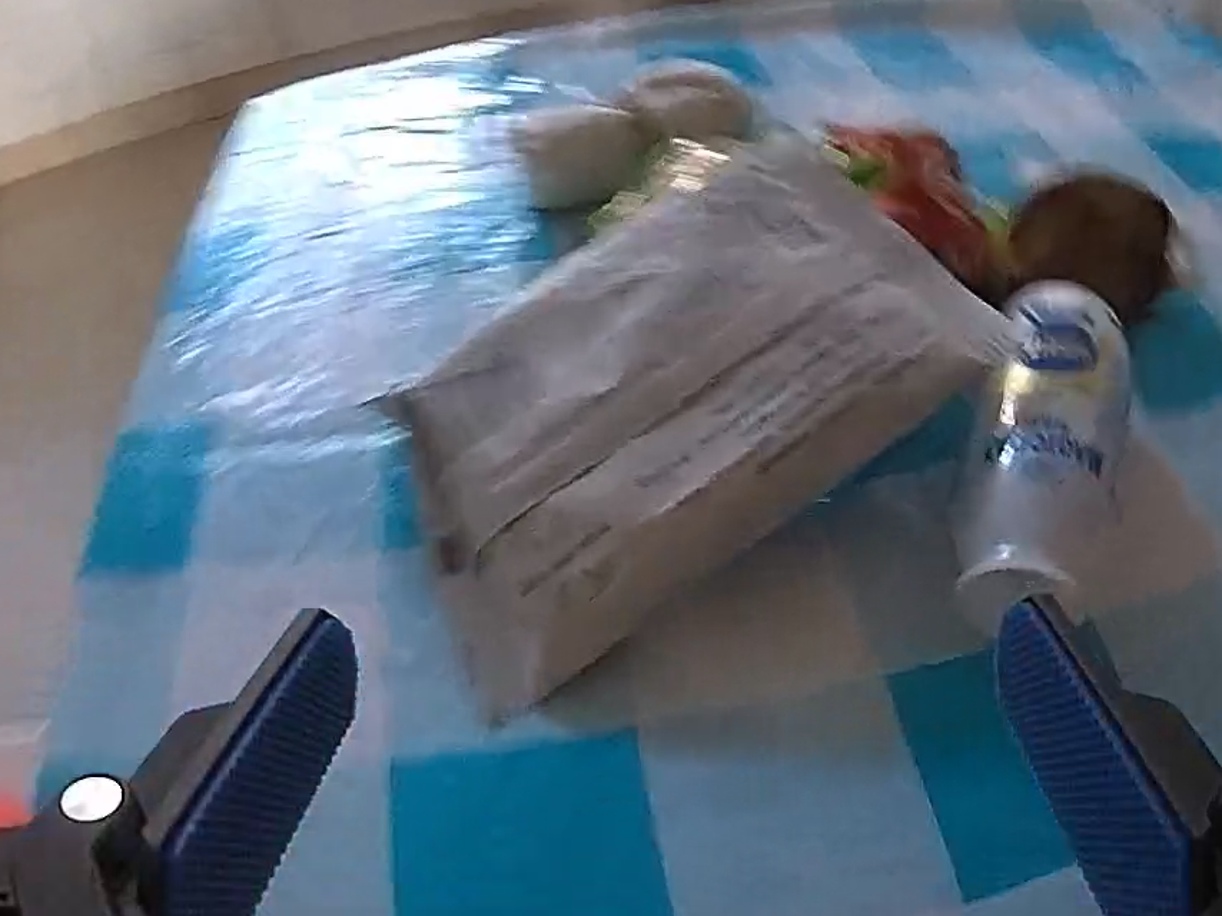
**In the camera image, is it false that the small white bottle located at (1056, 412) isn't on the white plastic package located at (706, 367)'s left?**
no

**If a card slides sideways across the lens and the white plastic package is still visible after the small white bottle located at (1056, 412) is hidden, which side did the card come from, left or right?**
right

